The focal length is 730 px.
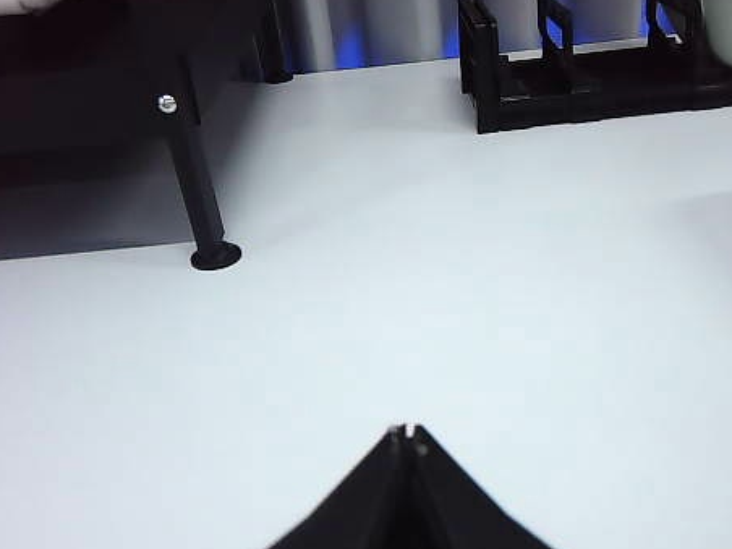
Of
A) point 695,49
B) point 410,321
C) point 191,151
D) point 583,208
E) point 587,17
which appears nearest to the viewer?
point 410,321

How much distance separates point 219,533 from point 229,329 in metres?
0.13

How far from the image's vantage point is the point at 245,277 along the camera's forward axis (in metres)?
0.40

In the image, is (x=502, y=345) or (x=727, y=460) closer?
(x=727, y=460)

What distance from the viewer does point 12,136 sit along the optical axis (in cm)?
37.3

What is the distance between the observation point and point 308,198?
48.6cm

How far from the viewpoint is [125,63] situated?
1.185 ft

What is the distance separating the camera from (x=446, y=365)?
31.6 cm

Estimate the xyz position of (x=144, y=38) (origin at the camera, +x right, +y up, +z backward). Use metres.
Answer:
(-0.102, 0.110, -0.355)

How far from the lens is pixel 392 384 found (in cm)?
31.0

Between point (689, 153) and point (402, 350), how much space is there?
27.6cm

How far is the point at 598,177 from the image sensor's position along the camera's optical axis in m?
0.47

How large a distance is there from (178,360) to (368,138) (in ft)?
0.93

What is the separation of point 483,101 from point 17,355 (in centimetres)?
35.6

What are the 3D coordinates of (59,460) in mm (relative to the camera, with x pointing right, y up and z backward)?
(-119, -73, -293)

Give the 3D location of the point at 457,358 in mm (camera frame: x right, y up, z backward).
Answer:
(40, -37, -319)

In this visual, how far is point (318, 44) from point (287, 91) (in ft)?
0.24

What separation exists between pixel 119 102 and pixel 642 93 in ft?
1.23

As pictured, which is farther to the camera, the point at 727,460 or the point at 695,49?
the point at 695,49

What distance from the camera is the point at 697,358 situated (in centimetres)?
30.1

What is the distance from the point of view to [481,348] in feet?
1.06

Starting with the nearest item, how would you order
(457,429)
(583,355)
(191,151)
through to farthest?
1. (457,429)
2. (583,355)
3. (191,151)

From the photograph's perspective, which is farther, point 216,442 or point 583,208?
point 583,208
